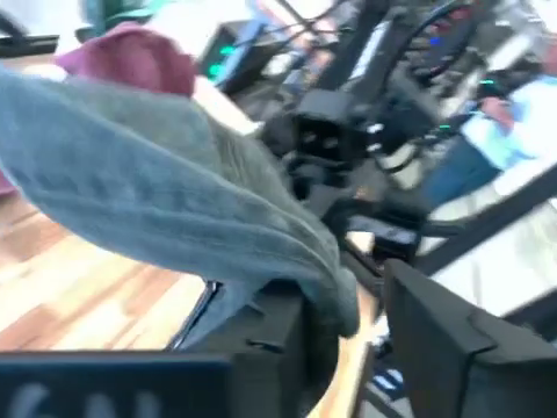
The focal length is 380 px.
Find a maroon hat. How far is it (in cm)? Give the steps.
Location: (131, 57)
Opposite edges: (83, 44), (195, 68)
Apparent span = sqrt((195 - 83)^2 + (68 - 44)^2) = 115 px
Real span: about 15.4 cm
Depth = focal length * real span / apparent span = 380 * 15.4 / 115 = 50.9 cm
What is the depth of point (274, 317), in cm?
6.8
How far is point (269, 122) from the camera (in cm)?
67.5
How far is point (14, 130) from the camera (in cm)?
8.8
